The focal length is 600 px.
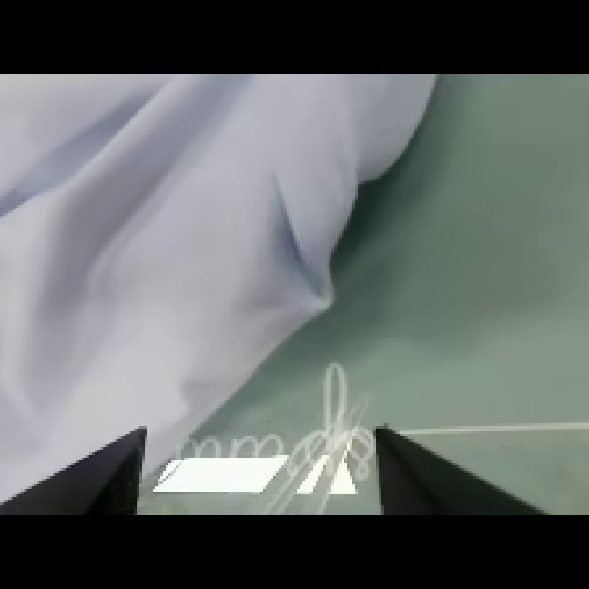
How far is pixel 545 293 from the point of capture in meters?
0.165

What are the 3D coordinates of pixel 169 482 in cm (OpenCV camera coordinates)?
(-4.1, 7.4, 28.6)

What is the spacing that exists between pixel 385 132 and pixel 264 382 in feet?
0.339

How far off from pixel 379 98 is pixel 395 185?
2.4cm

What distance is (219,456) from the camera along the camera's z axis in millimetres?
260

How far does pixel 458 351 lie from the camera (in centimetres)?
18.6

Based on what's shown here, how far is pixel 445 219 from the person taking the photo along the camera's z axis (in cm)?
16.9

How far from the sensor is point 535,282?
0.541 feet

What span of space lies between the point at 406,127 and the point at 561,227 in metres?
0.048

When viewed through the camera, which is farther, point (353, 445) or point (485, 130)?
point (353, 445)

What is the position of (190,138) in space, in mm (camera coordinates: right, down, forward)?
(-21, -61, 195)

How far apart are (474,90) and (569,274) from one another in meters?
0.054

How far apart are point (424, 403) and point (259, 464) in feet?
0.264

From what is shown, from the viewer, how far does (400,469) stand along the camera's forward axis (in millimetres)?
171

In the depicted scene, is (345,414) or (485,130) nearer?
(485,130)

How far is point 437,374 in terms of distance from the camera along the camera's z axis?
193mm

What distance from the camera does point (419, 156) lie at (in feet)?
0.543

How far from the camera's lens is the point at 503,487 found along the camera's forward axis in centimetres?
19.9

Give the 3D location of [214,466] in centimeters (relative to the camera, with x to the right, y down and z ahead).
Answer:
(-1.8, 6.1, 26.5)

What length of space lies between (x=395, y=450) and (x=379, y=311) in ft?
0.145
